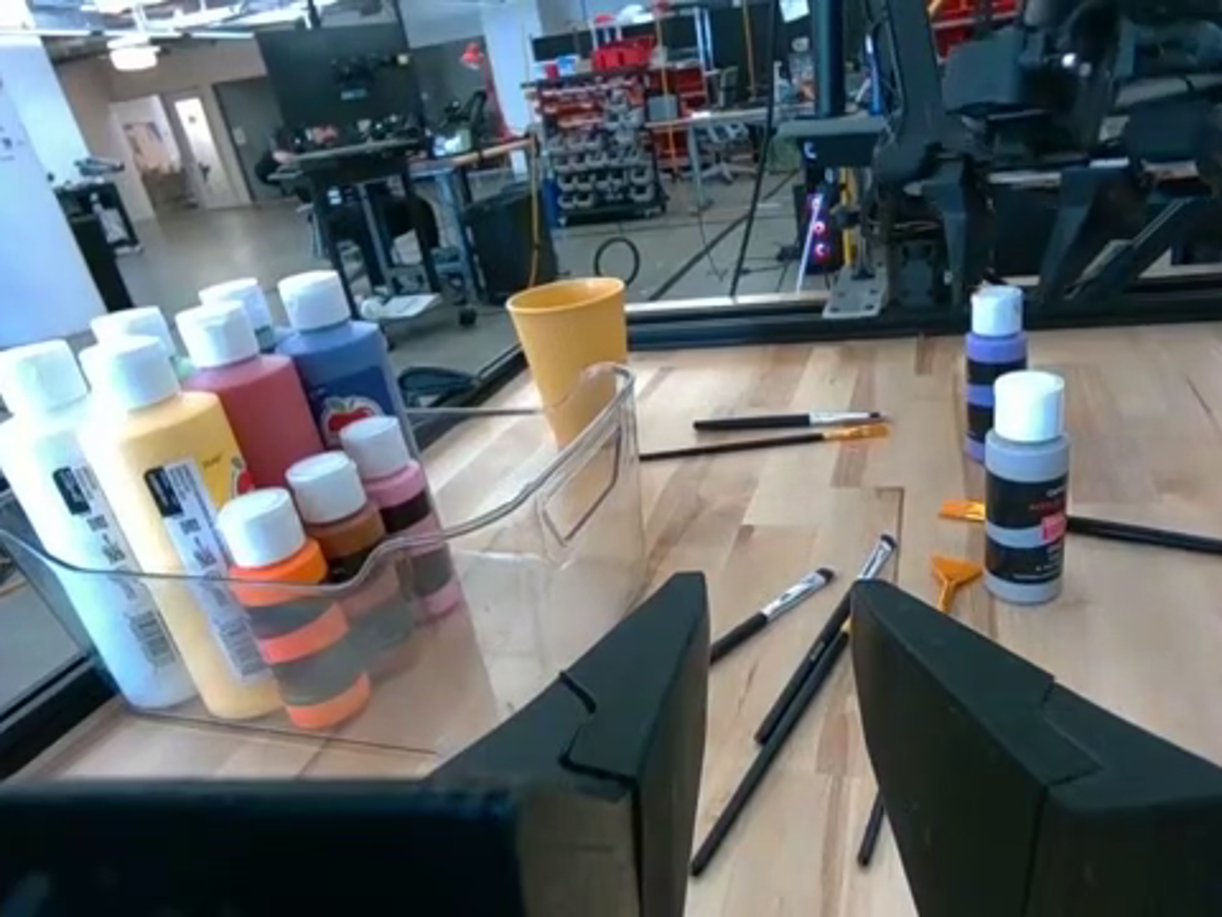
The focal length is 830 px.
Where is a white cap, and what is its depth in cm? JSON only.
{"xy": [1029, 393], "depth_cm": 32.8}
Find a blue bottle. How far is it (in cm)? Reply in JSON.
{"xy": [332, 345], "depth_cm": 38.2}
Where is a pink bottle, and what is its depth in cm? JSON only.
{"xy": [253, 380], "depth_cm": 35.0}
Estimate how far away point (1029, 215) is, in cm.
71.4
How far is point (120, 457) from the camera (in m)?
0.30
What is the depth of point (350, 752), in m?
0.33
